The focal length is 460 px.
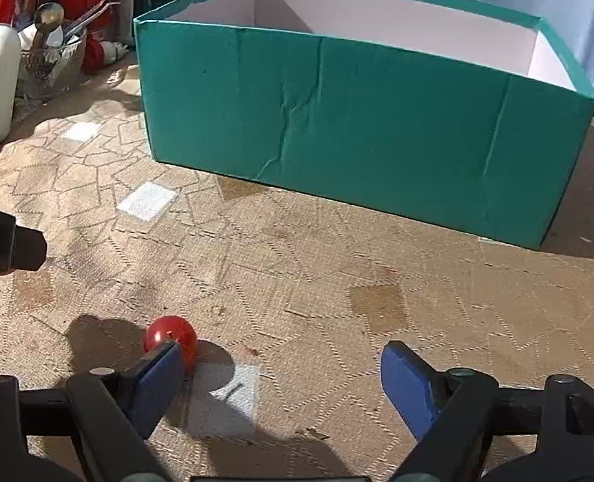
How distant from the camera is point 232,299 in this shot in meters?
0.241

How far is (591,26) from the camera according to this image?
0.480 meters

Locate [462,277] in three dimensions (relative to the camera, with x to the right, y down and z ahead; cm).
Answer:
(9.7, 2.1, 26.0)

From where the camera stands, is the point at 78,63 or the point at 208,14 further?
the point at 78,63

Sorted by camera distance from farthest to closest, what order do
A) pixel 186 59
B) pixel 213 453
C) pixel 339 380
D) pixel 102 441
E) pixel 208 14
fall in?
pixel 208 14
pixel 186 59
pixel 339 380
pixel 213 453
pixel 102 441

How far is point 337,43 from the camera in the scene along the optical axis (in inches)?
9.24

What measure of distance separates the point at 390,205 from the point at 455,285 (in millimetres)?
69

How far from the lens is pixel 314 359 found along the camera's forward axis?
0.710ft

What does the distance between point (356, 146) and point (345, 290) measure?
0.087 metres

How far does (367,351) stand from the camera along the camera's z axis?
22.1 centimetres

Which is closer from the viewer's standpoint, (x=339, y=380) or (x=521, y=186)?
(x=339, y=380)

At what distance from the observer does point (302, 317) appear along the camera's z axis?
23.6 cm

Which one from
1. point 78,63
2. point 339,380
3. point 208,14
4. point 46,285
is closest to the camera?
point 339,380

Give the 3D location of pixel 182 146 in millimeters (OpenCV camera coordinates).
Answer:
(-81, -67, 318)

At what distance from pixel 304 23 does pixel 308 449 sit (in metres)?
0.395

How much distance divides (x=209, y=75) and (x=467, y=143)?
0.159 meters

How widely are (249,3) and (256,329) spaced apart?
0.341 m

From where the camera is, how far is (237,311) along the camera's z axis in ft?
0.774

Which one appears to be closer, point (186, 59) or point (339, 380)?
point (339, 380)

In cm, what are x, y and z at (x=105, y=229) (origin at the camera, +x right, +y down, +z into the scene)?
(-12.1, -0.7, 27.8)

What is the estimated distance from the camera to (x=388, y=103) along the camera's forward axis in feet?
0.816

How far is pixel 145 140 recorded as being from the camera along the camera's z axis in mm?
360

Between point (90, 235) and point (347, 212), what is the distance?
0.165 m
